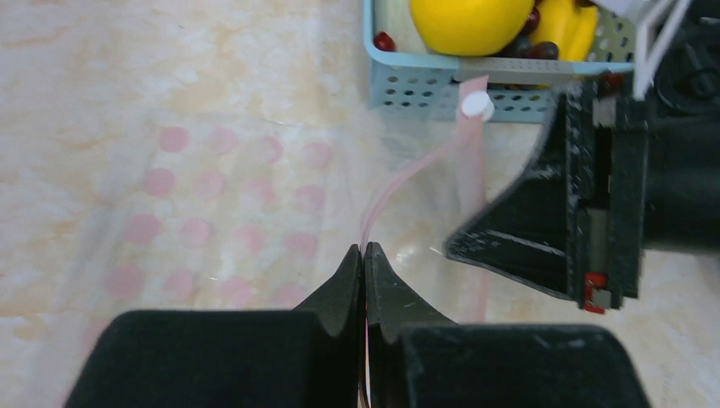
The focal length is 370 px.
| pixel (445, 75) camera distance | 10 in |
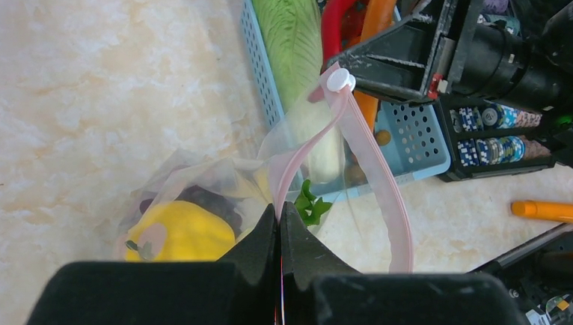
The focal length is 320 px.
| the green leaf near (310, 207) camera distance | 14 in |
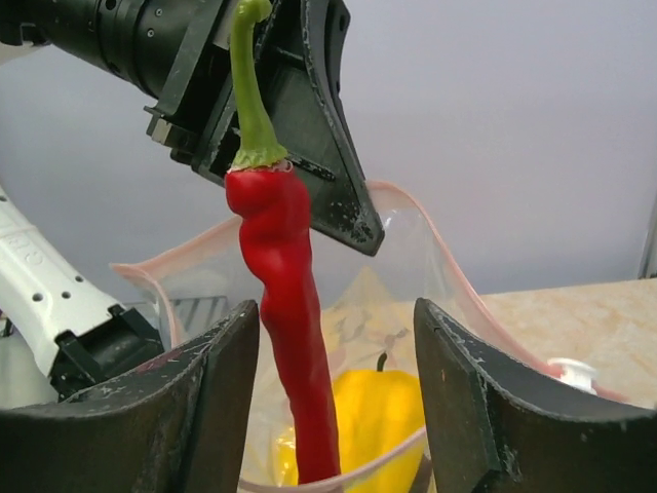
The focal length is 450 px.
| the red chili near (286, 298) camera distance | 5 in |
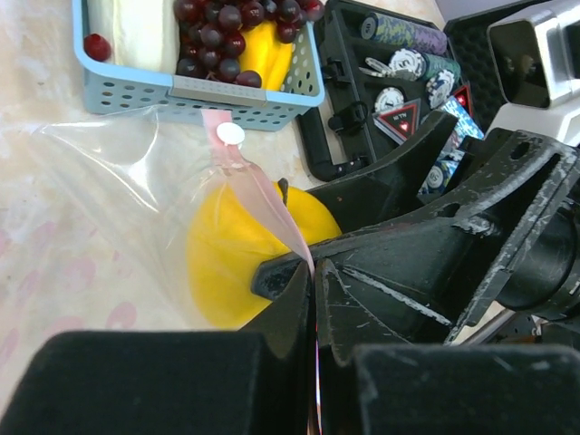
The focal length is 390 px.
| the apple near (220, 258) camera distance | 7 in |
